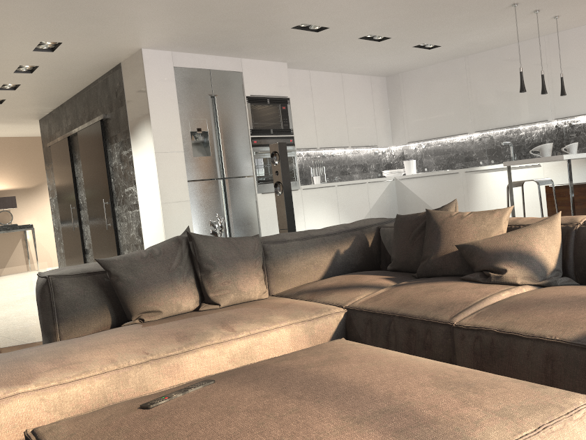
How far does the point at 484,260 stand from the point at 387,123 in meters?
6.67

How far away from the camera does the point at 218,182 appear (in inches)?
266

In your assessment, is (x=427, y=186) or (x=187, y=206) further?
(x=427, y=186)

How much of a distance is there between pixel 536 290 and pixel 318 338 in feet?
3.08

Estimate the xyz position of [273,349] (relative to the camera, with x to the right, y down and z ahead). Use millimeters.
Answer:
(-80, 534, 2557)

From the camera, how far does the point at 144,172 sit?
6568mm

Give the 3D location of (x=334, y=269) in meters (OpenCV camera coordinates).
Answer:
(0.24, 0.29, 3.56)

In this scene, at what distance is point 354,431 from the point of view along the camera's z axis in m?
1.26

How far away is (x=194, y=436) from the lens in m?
1.35

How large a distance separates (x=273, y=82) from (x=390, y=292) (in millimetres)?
5014

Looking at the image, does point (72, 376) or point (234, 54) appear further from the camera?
point (234, 54)

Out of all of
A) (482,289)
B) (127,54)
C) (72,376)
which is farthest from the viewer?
(127,54)

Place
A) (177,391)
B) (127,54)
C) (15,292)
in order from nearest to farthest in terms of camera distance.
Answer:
(177,391), (127,54), (15,292)

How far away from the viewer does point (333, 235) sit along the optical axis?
3.66 metres

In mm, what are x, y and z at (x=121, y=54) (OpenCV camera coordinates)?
(-1715, -1674, 6398)

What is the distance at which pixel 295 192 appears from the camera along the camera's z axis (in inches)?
295

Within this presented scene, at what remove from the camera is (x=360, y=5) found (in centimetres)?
536

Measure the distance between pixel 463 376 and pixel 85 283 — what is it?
6.37 feet

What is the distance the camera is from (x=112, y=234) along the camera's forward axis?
24.9 feet

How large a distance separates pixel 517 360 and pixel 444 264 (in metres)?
1.01

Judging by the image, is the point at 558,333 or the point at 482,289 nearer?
the point at 558,333

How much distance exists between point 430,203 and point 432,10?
3215 millimetres

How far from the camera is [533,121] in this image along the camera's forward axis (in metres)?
7.45
